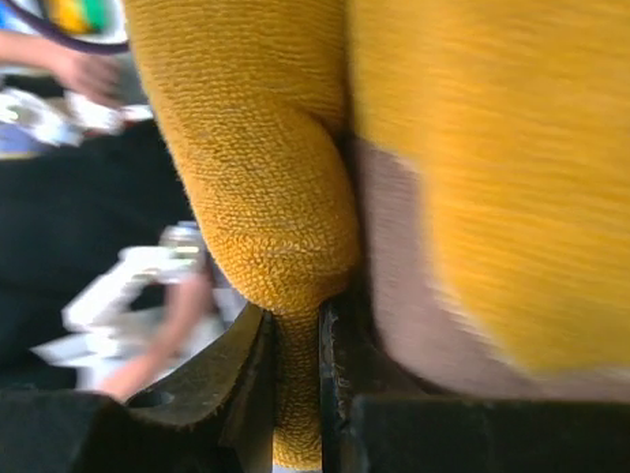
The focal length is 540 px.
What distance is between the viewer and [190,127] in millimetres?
108

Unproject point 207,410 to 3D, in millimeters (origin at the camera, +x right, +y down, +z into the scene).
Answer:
(-13, 22, 67)

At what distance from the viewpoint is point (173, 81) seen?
10.5cm

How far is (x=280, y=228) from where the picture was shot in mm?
115

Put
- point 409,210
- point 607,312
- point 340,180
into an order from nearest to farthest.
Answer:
point 607,312, point 409,210, point 340,180

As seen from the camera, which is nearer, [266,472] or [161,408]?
[161,408]

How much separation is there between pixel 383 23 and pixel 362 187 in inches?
1.44

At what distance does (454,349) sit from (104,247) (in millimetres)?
887

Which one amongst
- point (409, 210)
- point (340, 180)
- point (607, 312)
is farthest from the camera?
point (340, 180)

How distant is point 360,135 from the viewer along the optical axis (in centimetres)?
10.7

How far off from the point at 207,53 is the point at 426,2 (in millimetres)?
46

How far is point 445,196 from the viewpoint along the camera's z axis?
75mm

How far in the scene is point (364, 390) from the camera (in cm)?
7.9

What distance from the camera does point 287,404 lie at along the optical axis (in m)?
0.12

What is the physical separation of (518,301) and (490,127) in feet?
0.07

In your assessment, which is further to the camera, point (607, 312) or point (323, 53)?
point (323, 53)

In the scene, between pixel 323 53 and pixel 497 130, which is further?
pixel 323 53

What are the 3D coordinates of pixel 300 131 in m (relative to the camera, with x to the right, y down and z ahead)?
(-0.003, -0.021, 0.108)

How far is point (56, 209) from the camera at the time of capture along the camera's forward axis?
0.87 metres

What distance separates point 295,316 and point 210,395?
0.153 feet

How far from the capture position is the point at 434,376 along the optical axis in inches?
3.56

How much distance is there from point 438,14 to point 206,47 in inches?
1.91

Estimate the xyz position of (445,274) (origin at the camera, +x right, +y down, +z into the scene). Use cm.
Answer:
(1.9, 0.5, 7.6)
